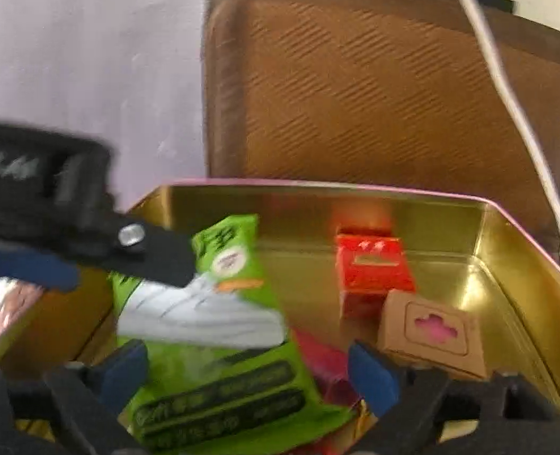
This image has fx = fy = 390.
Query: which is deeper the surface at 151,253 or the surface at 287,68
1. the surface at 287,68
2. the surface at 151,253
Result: 1
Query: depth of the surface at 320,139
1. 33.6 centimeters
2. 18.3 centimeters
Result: 1
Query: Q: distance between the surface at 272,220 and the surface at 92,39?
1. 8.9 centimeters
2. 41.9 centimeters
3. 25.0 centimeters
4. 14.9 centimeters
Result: 3
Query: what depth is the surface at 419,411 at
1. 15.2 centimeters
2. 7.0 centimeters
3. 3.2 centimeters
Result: 2
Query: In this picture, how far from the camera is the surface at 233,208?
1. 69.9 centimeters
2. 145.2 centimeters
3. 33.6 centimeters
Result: 3
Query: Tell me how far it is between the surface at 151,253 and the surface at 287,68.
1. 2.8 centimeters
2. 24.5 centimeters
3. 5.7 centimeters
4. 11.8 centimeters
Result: 2
